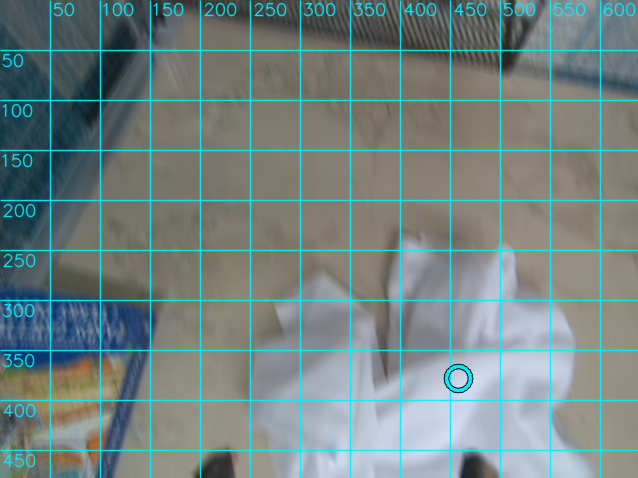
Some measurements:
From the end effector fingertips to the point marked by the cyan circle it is 16 cm.
